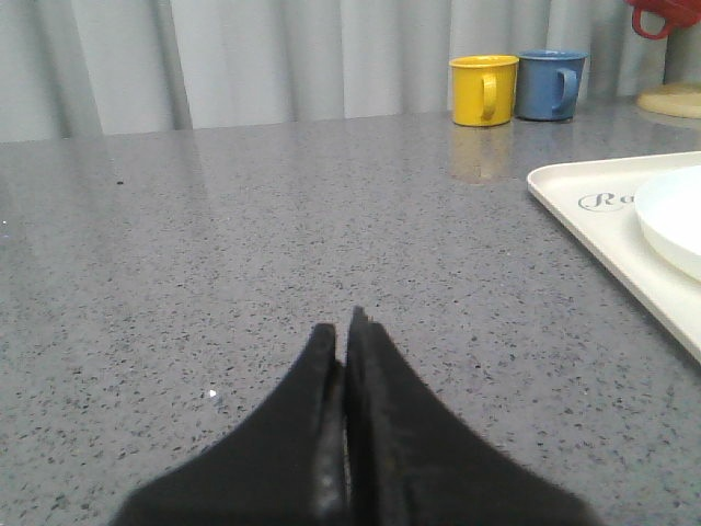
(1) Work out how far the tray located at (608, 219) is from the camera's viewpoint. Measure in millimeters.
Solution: 356 mm
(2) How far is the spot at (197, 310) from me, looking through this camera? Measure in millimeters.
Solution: 291 mm
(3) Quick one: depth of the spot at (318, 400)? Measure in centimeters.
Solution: 8.5 cm
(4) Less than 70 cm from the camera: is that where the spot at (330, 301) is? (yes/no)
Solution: yes
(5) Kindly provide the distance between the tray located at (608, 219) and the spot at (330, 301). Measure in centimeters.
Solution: 19.8 cm
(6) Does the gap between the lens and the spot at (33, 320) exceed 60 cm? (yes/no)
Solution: no
